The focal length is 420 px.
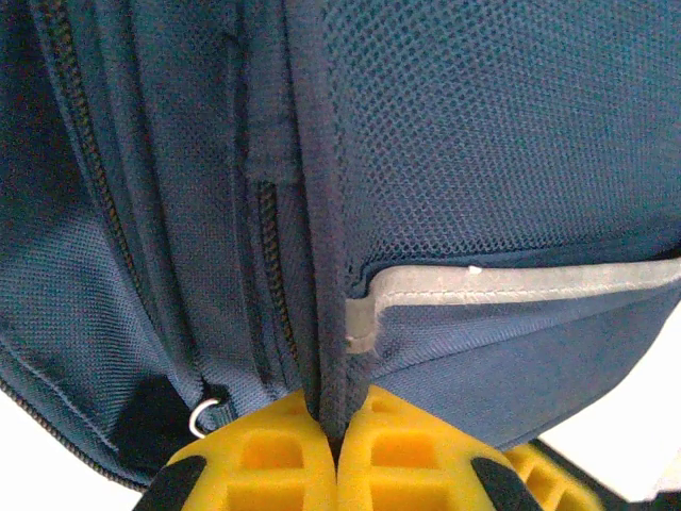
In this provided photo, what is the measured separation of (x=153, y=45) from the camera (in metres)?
0.072

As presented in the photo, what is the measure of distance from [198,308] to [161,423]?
0.051 metres

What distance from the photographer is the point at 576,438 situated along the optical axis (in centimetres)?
38.7

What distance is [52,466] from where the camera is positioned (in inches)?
6.49

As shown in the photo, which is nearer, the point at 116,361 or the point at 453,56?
the point at 453,56

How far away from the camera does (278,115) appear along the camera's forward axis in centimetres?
6.1

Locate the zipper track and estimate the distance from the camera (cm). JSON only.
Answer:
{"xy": [279, 277], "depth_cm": 7.5}

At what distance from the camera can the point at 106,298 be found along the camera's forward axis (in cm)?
11.0

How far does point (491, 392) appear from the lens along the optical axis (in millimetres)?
136

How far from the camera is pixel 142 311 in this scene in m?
0.112

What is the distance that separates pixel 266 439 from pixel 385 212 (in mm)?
44

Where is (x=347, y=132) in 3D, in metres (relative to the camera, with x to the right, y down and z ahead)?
(0.002, -0.019, 0.063)

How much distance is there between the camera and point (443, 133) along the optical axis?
72mm

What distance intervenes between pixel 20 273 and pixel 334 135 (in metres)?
0.086

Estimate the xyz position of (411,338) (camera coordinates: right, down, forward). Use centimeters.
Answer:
(1.8, 1.8, 9.8)

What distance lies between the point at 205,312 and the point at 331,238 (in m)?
0.050

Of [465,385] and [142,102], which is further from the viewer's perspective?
[465,385]

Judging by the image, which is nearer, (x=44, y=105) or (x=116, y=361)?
(x=44, y=105)
